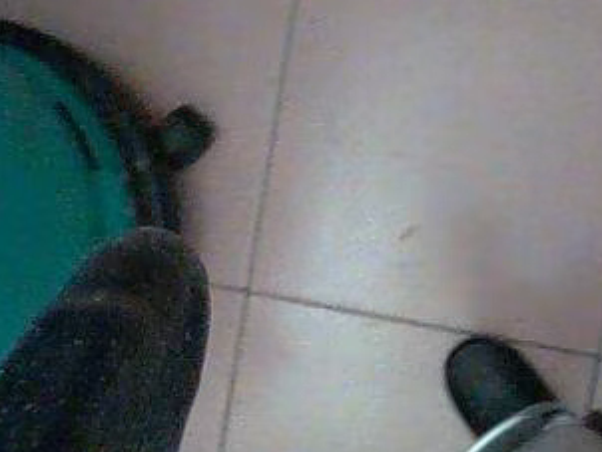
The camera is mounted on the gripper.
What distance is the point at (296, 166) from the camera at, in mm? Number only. 667
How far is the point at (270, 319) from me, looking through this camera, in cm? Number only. 68
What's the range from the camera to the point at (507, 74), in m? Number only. 0.63
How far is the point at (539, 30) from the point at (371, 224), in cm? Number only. 20
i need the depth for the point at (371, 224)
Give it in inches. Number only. 26
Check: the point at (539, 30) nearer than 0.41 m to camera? Nope.
